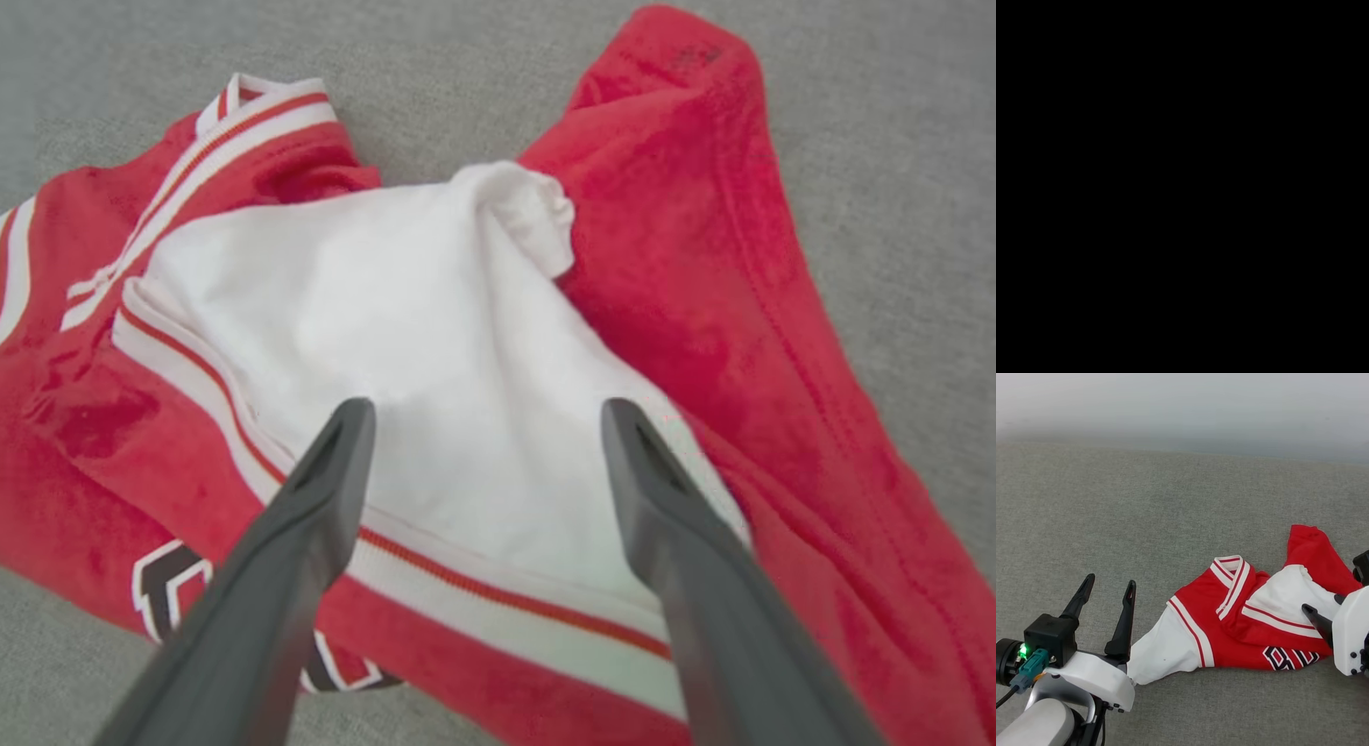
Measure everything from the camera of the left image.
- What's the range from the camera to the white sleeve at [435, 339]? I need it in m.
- 0.111 metres
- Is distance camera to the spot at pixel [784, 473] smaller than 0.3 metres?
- Yes
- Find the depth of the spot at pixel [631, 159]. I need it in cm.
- 14.7 centimetres
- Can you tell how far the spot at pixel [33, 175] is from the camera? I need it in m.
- 0.204 metres
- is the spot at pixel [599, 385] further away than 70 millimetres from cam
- Yes
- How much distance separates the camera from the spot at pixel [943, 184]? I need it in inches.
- 6.6 inches
